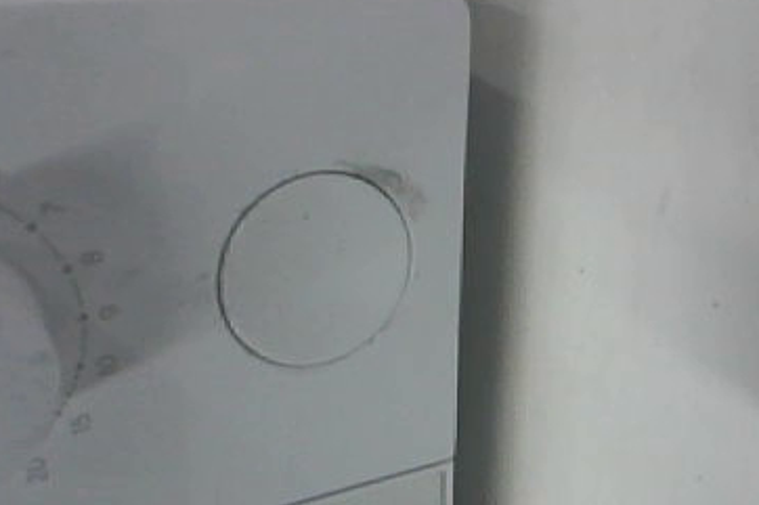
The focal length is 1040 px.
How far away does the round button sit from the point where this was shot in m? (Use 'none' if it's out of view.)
0.184 metres.

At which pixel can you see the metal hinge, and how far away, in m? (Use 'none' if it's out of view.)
none

